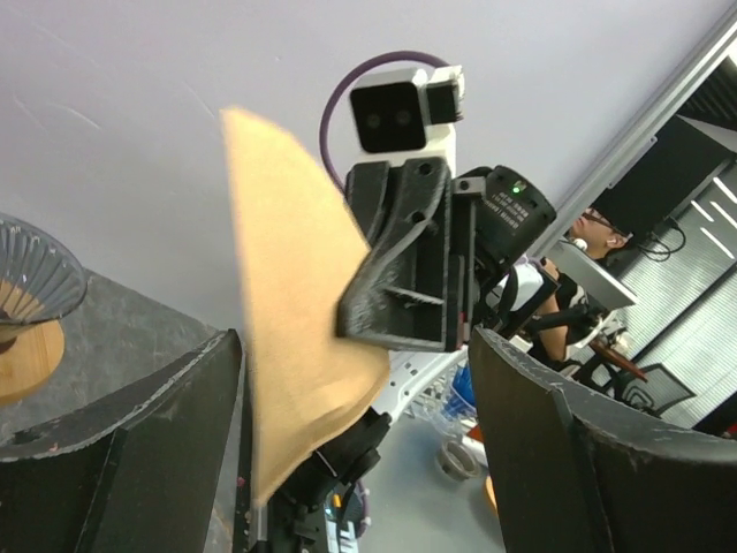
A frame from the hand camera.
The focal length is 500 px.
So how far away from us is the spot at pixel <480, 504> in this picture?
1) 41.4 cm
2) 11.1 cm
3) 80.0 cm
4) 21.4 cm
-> 3) 80.0 cm
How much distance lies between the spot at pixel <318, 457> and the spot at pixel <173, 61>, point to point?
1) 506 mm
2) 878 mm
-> 1) 506 mm
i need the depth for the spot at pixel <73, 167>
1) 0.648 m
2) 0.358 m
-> 1) 0.648 m
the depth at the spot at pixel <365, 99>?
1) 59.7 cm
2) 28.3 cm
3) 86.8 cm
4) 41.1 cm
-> 2) 28.3 cm
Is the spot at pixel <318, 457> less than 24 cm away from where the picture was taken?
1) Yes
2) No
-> 2) No
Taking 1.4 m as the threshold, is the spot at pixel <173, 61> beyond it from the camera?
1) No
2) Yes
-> 1) No
